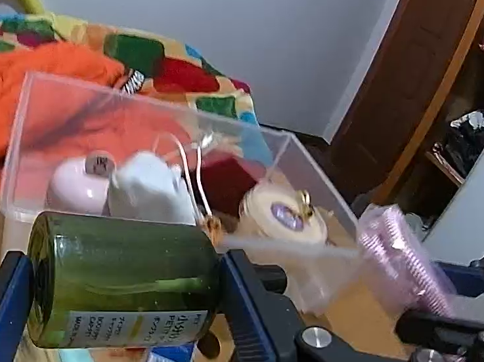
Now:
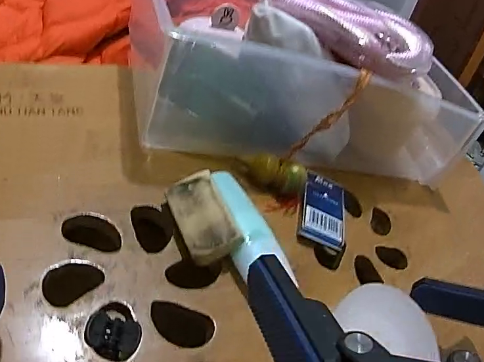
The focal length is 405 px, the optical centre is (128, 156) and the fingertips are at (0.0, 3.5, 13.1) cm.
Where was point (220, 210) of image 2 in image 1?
out of view
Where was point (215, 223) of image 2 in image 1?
out of view
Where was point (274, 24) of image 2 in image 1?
[132, 193]
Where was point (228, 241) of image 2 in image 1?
out of view
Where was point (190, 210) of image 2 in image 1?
[25, 361]
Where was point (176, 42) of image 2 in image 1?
[13, 223]
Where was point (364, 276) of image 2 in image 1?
out of view
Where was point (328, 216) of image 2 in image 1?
out of view
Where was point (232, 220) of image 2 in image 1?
out of view
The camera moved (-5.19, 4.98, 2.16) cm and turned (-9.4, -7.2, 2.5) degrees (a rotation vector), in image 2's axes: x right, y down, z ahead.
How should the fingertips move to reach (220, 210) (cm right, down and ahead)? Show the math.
Same point in image 1: out of view, so can't triangulate
Depth ~ 17.3 cm
Right of the camera = (x - centre x) * depth / focal length = (220 - 128) * 17.3 / 405 = 3.9 cm
Down from the camera = (y - centre y) * depth / focal length = (210 - 156) * 17.3 / 405 = 2.3 cm
From the fingertips = (right, down, depth) - fingertips = (3.9, 2.3, 17.3) - (0.0, 3.5, 13.1) = (3.9, -1.2, 4.2) cm
Would closing now pinch that exact spot? no
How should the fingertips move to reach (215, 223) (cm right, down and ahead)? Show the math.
Same point in image 1: out of view, so can't triangulate
Depth ~ 17.1 cm
Right of the camera = (x - centre x) * depth / focal length = (215 - 128) * 17.1 / 405 = 3.7 cm
Down from the camera = (y - centre y) * depth / focal length = (223 - 156) * 17.1 / 405 = 2.8 cm
From the fingertips = (right, down, depth) - fingertips = (3.7, 2.8, 17.1) - (0.0, 3.5, 13.1) = (3.7, -0.7, 4.0) cm
Would closing now pinch that exact spot? no
